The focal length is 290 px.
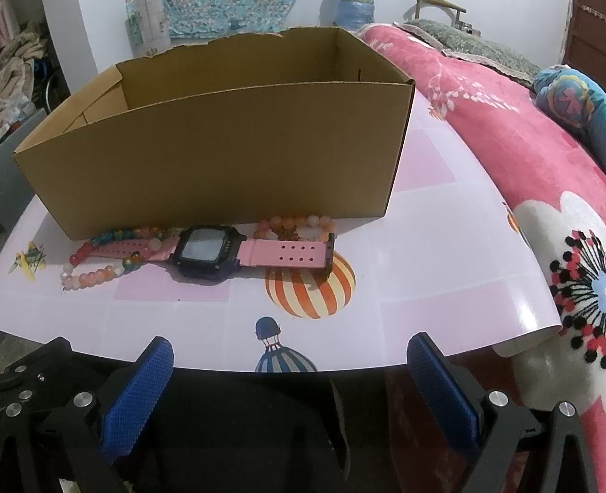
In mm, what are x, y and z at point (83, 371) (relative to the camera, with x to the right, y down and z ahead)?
(-158, 90, 149)

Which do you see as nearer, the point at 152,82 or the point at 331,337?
the point at 331,337

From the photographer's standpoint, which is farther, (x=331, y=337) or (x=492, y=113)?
(x=492, y=113)

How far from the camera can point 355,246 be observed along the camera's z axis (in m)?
0.211

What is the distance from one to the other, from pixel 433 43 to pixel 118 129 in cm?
76.7

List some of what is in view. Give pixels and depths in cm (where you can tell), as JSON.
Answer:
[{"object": "pink flowered blanket", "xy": [572, 240]}, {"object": "multicoloured bead bracelet", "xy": [102, 270]}, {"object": "pink-strapped watch", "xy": [209, 251], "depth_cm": 19.1}, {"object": "orange bead bracelet", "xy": [290, 227]}, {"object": "open brown cardboard box", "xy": [215, 155], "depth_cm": 16.9}, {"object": "pink table sheet", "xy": [431, 287], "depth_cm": 18.5}]

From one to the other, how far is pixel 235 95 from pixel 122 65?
305 mm

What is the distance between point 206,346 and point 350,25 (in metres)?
2.033

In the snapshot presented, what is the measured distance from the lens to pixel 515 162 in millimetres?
238

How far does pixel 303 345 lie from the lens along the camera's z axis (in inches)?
6.58

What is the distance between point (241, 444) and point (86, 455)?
111 mm

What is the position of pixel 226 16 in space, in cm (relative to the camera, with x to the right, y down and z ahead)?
(-50.0, -159.8, 147.7)

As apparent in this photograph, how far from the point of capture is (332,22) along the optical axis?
1581mm

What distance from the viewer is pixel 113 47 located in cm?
123.4

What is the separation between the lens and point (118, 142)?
14.8cm

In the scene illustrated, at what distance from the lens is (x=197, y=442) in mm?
128

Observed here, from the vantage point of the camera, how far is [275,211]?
214 millimetres

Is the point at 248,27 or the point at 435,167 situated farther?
the point at 248,27
